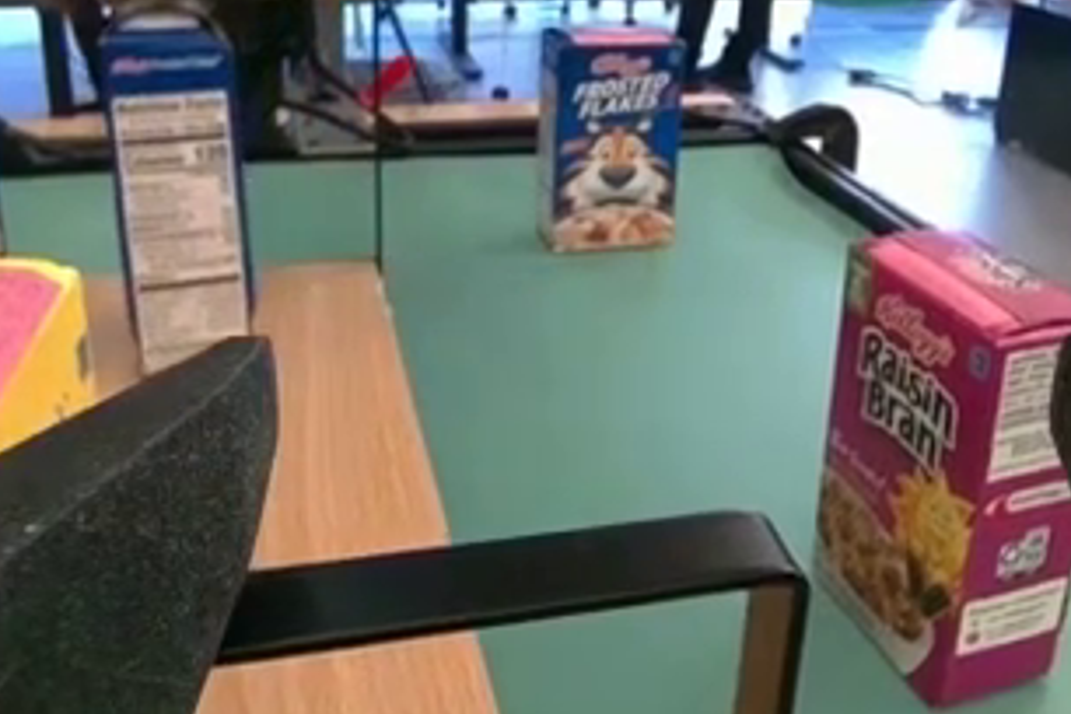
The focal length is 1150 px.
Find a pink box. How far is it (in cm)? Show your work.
Pixel: (946, 495)
Edges: (915, 688), (992, 250)
Span in pixels = √((992 − 915)² + (688 − 250)²) = 445 px
True span ≈ 13.2 cm
Depth = focal length × true span / span in pixels = 1150 × 13.2 / 445 = 34.1 cm
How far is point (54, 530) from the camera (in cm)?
7.0
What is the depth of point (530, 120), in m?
0.863
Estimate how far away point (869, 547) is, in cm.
35.4
